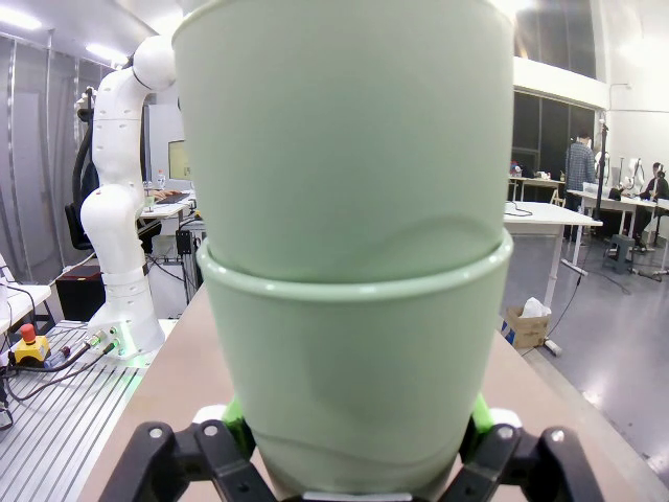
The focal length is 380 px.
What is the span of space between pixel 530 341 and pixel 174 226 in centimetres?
254.9

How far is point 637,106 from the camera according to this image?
4.099 metres

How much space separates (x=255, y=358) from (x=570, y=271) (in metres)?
4.550

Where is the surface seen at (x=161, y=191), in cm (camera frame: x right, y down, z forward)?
(-144.8, -64.2, 291.3)

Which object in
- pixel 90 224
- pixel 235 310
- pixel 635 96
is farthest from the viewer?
pixel 635 96

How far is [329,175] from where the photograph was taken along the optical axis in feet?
0.201

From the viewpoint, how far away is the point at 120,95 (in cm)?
62.2

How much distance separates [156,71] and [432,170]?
0.770m

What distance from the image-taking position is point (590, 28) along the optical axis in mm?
4310

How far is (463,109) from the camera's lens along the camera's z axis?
6.0 cm

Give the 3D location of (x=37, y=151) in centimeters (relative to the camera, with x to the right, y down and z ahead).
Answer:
(-293.7, -115.9, 278.1)

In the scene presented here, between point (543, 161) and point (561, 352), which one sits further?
point (543, 161)

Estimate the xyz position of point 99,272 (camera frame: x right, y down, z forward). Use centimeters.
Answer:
(-149.0, 3.0, 208.9)

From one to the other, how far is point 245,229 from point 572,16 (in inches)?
279.75

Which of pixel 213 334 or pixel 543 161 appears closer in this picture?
pixel 213 334

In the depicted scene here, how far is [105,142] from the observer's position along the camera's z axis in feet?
2.117

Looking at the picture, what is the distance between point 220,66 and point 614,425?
86.70 inches

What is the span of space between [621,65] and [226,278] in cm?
712.7

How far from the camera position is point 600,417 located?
1.508 meters

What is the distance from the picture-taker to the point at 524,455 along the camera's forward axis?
0.087 metres

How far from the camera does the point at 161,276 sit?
2.363 m

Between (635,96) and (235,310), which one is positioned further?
(635,96)

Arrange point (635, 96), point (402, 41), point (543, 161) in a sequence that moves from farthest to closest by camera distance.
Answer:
point (543, 161)
point (635, 96)
point (402, 41)
